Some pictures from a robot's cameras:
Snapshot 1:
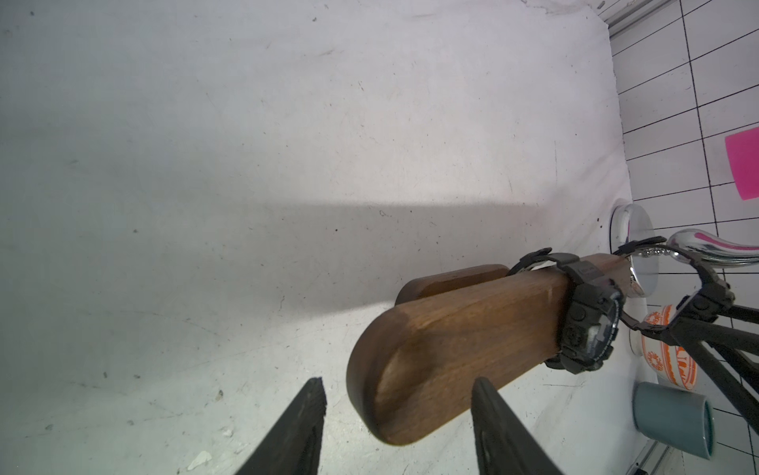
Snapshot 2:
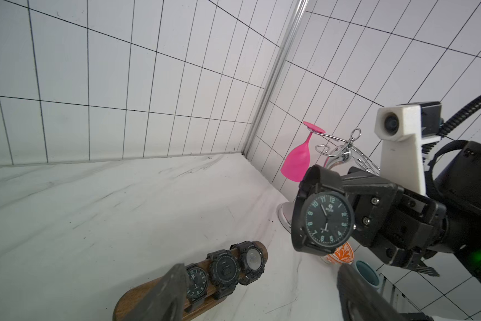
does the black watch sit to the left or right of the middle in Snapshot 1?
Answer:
right
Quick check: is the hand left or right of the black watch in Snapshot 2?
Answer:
left
